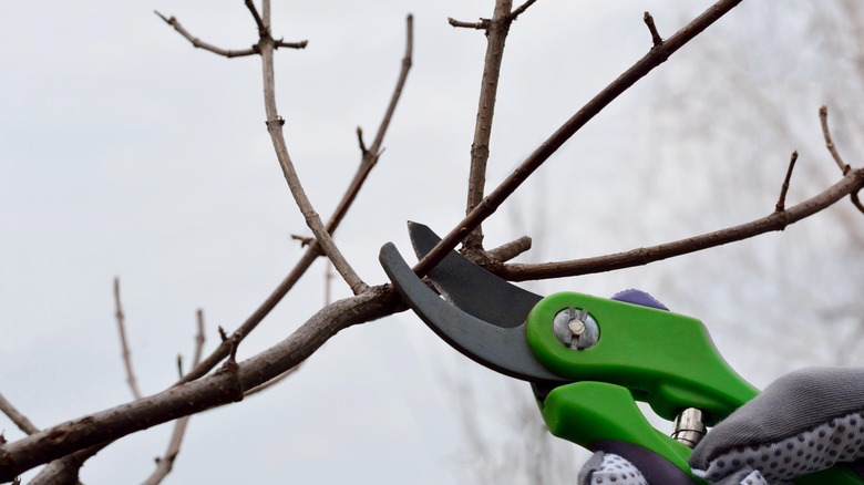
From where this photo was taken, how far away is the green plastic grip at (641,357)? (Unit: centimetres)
37.0 centimeters
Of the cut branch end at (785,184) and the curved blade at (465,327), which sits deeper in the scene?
the cut branch end
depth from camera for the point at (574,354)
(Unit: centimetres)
36.6 centimeters
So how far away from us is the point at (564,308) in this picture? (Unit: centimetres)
37.3 centimeters
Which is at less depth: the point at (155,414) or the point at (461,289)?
the point at (155,414)
